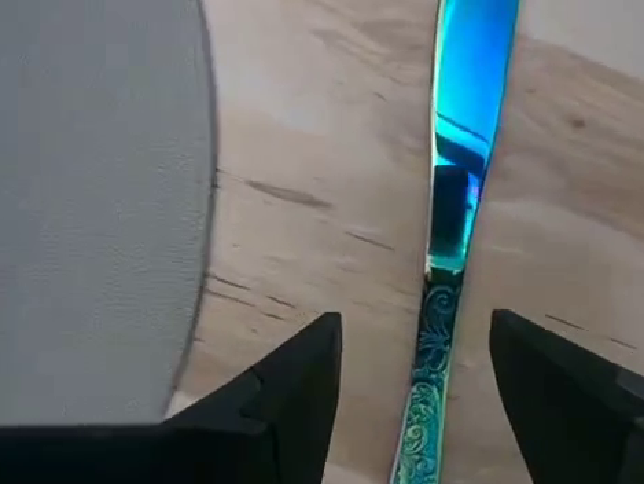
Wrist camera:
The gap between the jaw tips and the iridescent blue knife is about 7 centimeters.
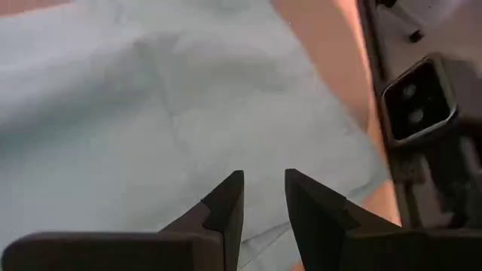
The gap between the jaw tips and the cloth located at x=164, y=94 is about 9 centimeters.
